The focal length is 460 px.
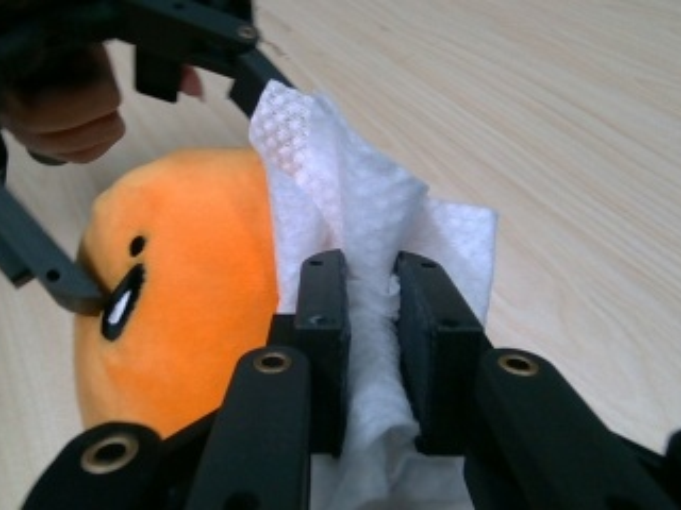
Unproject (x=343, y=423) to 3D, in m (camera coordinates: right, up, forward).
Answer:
(0.000, -0.029, 0.078)

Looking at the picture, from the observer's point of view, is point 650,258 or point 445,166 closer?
point 650,258

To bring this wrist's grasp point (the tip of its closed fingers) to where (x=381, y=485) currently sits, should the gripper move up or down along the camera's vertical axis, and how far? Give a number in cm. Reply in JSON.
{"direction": "down", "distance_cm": 3.0}

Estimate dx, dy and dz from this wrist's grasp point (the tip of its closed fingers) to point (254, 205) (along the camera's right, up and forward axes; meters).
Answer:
(-0.026, 0.019, 0.006)

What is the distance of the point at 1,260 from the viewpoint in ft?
0.367

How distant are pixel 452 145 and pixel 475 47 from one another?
0.110 m

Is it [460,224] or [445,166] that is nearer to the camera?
[460,224]

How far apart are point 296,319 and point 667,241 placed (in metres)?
0.228

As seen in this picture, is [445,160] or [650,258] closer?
[650,258]

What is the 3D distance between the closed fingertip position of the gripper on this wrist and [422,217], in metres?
0.034

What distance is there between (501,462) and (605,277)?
0.190m

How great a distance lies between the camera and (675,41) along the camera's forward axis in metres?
0.329

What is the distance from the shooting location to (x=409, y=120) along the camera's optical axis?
11.79 inches

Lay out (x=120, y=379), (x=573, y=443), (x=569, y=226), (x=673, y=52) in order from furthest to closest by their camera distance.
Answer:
(x=673, y=52) → (x=569, y=226) → (x=120, y=379) → (x=573, y=443)

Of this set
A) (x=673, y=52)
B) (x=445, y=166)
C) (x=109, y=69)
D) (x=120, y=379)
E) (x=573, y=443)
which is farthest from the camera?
(x=673, y=52)

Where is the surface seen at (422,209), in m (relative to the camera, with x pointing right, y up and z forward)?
(0.024, 0.013, 0.135)

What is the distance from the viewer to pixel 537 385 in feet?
0.209

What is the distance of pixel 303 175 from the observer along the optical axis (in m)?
0.124

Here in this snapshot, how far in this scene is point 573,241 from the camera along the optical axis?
23.4 centimetres

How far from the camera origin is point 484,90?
31.3cm

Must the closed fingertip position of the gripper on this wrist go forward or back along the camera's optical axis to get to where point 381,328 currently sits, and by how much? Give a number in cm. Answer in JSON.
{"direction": "back", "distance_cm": 1.8}

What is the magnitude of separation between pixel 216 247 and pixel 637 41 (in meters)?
0.360

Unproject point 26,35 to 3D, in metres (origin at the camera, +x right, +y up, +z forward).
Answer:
(-0.094, 0.066, 0.133)

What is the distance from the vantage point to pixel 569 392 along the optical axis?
0.062 m

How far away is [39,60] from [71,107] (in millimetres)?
30

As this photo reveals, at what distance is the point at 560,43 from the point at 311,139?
0.295m

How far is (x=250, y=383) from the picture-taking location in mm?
63
